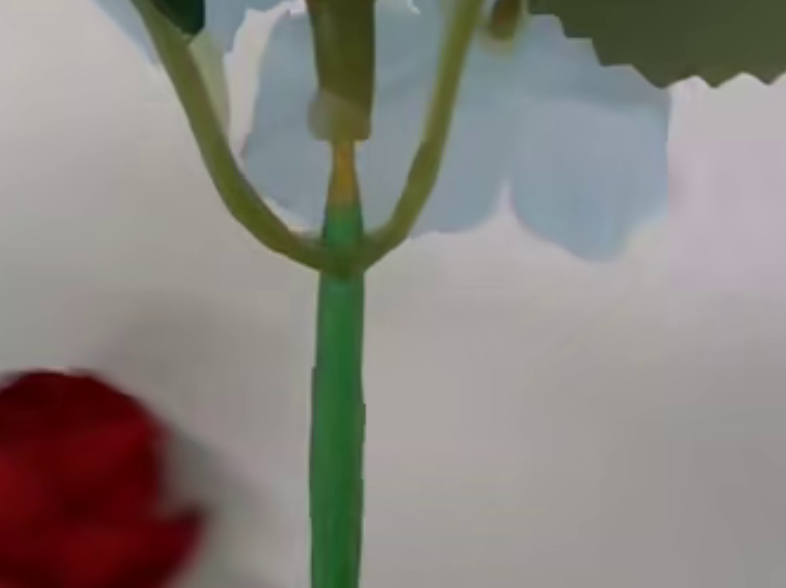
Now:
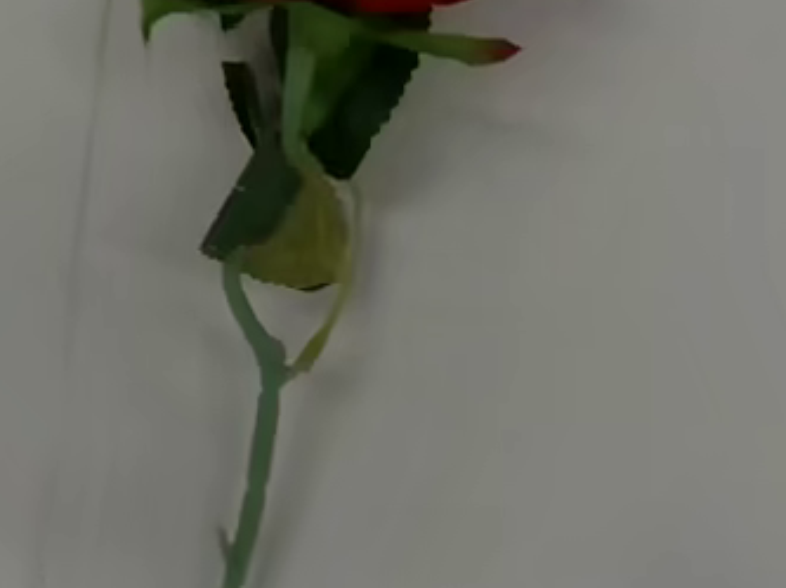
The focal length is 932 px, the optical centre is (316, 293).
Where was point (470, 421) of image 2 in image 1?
out of view
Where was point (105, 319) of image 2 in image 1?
out of view
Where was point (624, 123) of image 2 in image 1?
out of view
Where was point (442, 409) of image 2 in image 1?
out of view
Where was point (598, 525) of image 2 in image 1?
out of view
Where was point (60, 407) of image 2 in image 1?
out of view
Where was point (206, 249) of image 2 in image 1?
out of view
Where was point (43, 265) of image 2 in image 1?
out of view
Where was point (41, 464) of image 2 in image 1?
out of view
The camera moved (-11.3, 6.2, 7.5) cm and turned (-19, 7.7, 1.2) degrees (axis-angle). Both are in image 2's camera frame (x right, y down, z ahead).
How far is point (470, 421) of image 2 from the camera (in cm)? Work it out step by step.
In image 1: out of view, so can't triangulate
Depth ≈ 23.1 cm
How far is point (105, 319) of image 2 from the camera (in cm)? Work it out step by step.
In image 1: out of view, so can't triangulate
Depth ≈ 25.1 cm
